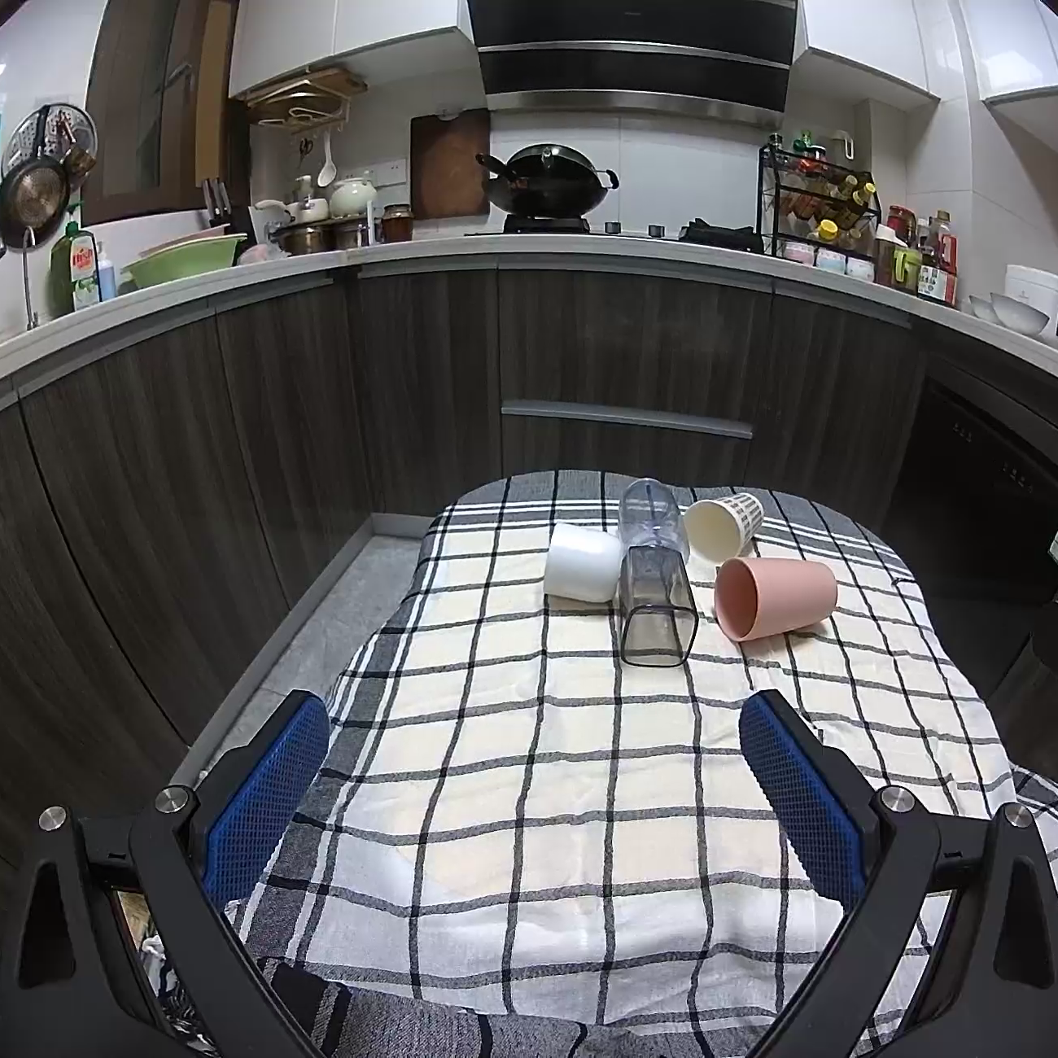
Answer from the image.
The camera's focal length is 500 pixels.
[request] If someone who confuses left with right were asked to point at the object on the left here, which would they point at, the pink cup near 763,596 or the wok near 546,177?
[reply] the pink cup
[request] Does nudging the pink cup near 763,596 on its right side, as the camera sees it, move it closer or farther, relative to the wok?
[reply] closer
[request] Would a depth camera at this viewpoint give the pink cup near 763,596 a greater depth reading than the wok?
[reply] no
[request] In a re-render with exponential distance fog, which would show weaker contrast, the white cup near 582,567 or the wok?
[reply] the wok
